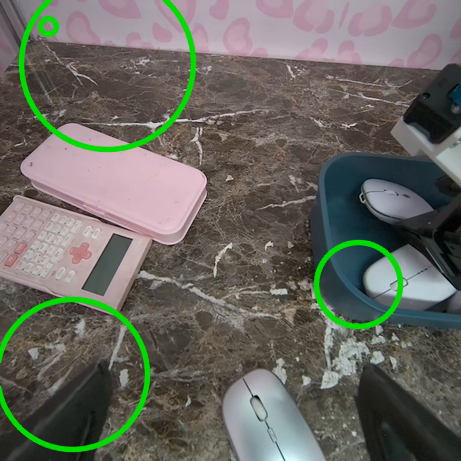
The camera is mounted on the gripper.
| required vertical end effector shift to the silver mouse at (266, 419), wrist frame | Down 11.9 cm. |
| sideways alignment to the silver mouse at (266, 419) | Right 2.6 cm. |
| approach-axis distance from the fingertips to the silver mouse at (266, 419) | 5.1 cm. |
